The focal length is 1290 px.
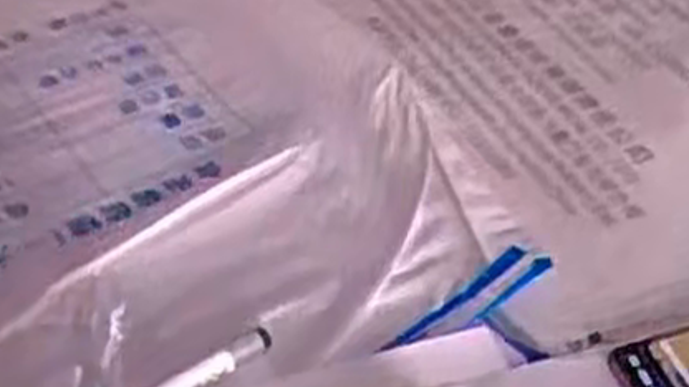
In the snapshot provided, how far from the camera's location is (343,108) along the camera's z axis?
90.2 cm

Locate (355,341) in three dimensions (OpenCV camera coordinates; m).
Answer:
(0.006, 0.082, 0.719)

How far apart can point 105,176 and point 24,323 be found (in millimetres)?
147

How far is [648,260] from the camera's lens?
78.0 cm

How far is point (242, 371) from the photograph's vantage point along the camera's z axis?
701 mm

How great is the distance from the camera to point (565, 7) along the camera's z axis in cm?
100.0

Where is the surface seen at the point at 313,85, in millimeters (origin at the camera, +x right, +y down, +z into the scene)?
(-21, -77, 924)

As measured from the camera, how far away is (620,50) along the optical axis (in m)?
0.97

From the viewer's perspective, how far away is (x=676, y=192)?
842mm

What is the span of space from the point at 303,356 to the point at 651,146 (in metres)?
0.31

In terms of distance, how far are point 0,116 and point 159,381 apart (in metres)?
0.28

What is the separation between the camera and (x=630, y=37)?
0.99 metres

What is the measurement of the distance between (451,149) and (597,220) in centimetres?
10.6

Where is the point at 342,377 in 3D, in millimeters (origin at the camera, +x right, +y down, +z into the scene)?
(-1, 99, 696)

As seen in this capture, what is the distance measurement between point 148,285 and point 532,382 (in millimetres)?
229

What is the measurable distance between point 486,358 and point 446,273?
67 mm

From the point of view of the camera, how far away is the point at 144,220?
78.5 cm

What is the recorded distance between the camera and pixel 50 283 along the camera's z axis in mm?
763
